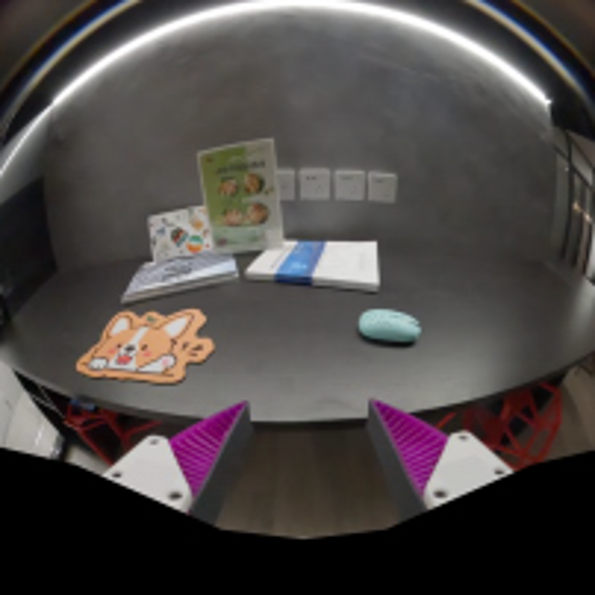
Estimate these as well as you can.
Point to the worktop, then give the depth in m. If it isn't there, say skip.

column 416, row 384, 0.313 meters

Please determine how far apart pixel column 469, row 222 and pixel column 290, row 443 are. (in m) Just the number.

1.298

Find the difference in distance from the camera, pixel column 475, row 307 versus the mouse near column 390, row 325. (in m) Just the number. If it isn't there, say skip.

0.081

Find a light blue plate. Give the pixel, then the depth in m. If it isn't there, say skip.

skip

I need to know: is pixel column 284, row 142 over 0.45 meters from the camera? Answer yes or no.

yes

